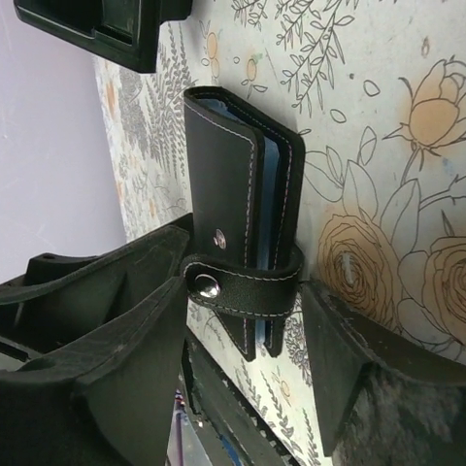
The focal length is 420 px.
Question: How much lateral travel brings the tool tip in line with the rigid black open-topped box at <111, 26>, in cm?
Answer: Approximately 6.0 centimetres left.

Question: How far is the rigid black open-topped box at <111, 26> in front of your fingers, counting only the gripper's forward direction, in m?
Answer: It's 0.109 metres.

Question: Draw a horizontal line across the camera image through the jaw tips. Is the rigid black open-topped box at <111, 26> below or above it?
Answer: The rigid black open-topped box at <111, 26> appears above the jaw tips in the camera image.

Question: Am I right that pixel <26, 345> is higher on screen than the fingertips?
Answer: No.

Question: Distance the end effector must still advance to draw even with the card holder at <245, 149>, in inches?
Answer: 1.2 inches ahead.

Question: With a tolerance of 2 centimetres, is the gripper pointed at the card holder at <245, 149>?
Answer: no

